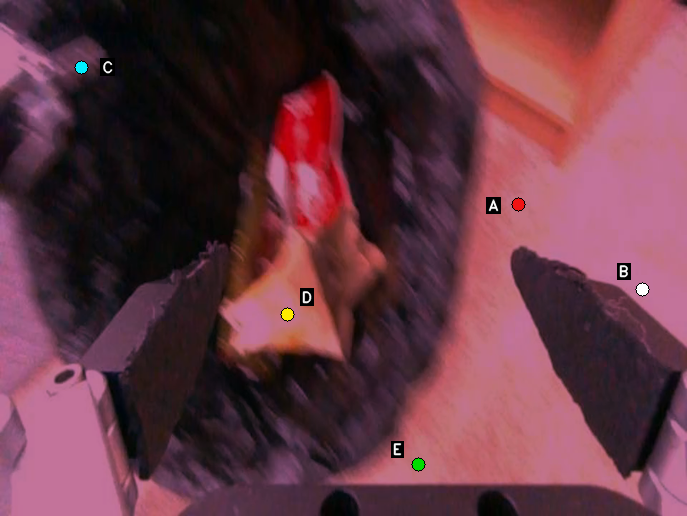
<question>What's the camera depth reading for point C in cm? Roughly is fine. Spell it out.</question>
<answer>Twenty-three centimetres</answer>
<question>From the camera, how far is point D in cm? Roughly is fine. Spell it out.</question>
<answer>Twenty-eight centimetres</answer>
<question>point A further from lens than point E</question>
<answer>Yep</answer>
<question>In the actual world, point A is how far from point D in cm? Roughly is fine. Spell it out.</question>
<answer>Thirty-nine centimetres</answer>
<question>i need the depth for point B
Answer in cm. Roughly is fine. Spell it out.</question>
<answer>Forty-four centimetres</answer>
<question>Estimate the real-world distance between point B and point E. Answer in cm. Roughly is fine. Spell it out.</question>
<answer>Thirty-three centimetres</answer>
